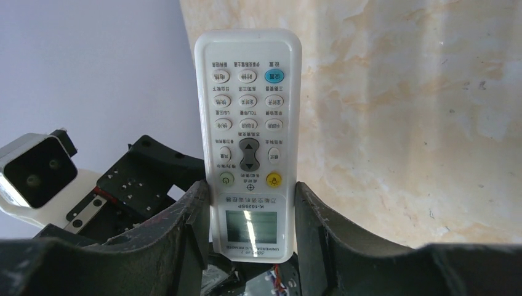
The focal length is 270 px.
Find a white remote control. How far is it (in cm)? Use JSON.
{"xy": [248, 58], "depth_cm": 11.5}
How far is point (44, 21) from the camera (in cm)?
48.7
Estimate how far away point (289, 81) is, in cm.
11.7
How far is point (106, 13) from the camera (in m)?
0.527
